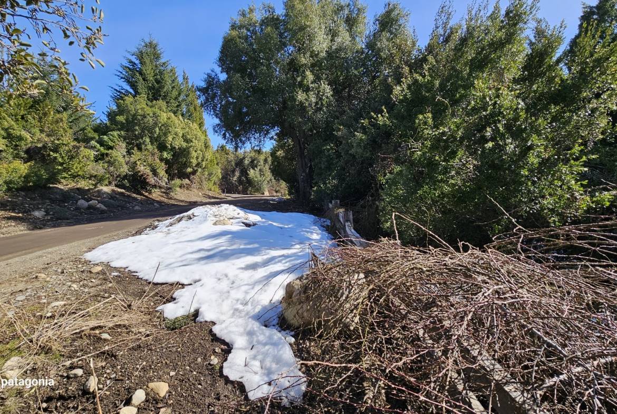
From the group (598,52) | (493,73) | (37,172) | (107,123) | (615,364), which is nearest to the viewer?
(615,364)

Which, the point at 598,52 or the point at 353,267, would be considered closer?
the point at 353,267

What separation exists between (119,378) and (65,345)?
0.70 metres

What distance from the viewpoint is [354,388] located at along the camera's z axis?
5.55 feet

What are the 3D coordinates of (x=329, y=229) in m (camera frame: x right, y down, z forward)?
(0.65, 0.71, 7.73)

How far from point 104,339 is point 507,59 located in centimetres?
853

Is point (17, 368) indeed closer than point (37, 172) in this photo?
Yes

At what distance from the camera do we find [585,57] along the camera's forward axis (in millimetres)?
3898

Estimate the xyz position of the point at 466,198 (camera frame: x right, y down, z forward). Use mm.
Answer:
(2587, -146, 4039)

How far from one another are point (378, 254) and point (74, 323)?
289 cm

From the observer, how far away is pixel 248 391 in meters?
1.77

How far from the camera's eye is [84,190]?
1090 cm

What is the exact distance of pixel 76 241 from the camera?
5656 millimetres

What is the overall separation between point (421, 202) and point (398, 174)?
3.05ft

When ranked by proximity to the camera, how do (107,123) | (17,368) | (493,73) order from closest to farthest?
(17,368), (493,73), (107,123)

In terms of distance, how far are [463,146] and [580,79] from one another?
1934 millimetres

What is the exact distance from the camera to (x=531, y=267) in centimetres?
166

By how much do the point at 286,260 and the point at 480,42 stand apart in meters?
7.67

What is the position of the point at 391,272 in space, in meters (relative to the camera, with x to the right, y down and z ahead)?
(0.62, 0.49, 1.86)

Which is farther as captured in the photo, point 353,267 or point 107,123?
point 107,123

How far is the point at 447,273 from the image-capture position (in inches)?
69.0

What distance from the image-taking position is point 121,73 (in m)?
16.7

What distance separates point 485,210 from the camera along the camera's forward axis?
4020 millimetres
